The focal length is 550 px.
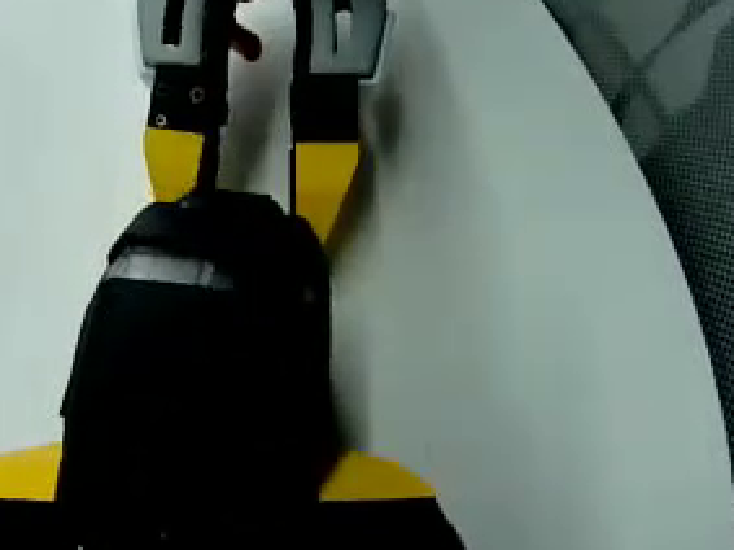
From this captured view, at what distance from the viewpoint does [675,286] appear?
0.754ft

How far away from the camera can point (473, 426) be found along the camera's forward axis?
0.576 feet

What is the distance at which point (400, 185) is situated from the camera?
0.23 m

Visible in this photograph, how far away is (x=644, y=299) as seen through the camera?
22.1 centimetres

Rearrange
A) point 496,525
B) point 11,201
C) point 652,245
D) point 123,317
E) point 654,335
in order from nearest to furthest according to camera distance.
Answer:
point 123,317
point 496,525
point 11,201
point 654,335
point 652,245

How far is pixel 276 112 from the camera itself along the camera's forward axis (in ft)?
0.78

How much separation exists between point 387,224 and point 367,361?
0.194 ft

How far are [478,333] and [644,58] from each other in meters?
0.28

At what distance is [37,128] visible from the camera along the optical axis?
0.21 meters

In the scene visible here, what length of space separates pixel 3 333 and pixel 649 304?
253 millimetres

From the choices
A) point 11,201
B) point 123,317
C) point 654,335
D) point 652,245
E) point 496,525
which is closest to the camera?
point 123,317

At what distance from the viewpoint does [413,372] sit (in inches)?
7.16

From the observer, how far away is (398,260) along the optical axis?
0.21 m

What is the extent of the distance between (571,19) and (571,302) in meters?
0.27

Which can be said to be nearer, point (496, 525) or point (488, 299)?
point (496, 525)

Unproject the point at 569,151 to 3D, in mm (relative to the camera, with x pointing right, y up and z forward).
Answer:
(106, 58, 264)

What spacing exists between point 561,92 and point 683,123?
0.347ft

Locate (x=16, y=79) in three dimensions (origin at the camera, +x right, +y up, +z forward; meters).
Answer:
(-0.172, 0.097, 0.221)

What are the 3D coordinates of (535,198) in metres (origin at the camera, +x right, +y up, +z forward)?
(0.078, 0.032, 0.240)

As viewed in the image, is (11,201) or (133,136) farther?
(133,136)

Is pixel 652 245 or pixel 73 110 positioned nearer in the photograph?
pixel 73 110

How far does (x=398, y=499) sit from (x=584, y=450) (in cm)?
11.1

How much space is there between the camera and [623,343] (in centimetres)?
20.6
